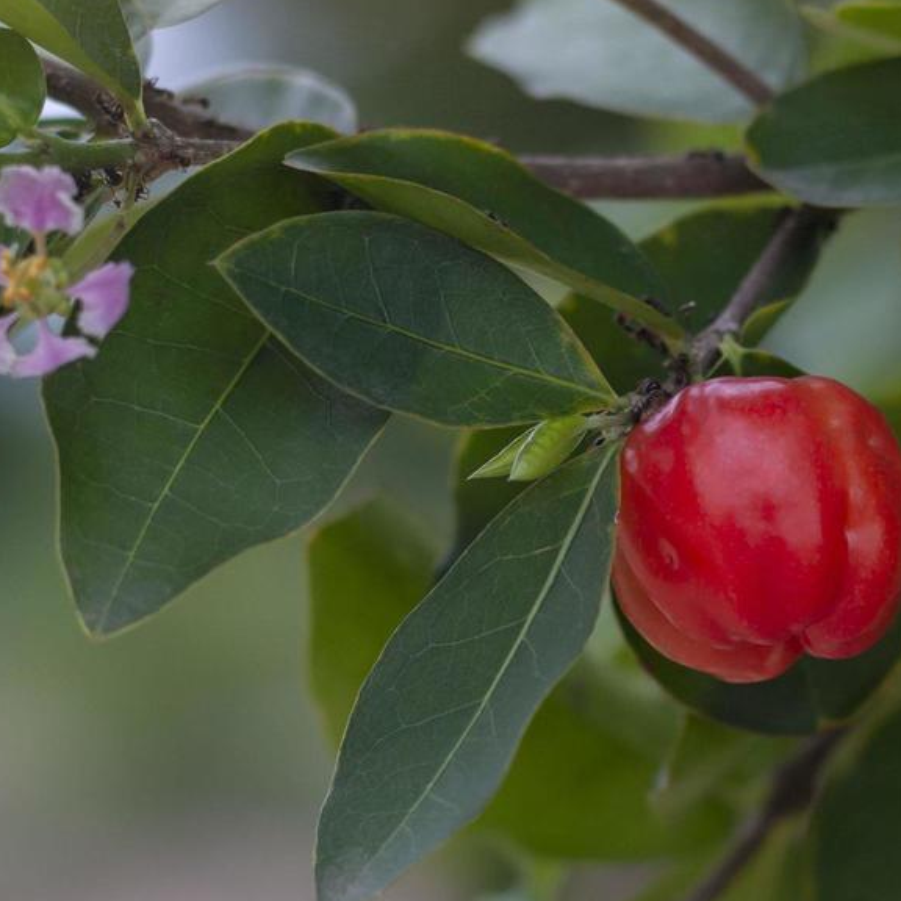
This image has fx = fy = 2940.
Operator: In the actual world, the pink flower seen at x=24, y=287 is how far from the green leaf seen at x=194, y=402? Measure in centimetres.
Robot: approx 1.6 cm
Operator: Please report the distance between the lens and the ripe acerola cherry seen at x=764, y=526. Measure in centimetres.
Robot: About 21.3 cm from the camera.
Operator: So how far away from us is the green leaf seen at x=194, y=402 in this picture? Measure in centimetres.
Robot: Close to 21.9 cm.
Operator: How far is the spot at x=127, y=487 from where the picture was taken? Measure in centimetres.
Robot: 21.5 cm, roughly.
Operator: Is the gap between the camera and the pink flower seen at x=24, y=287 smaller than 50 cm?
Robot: Yes
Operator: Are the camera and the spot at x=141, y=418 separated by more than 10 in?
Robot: No
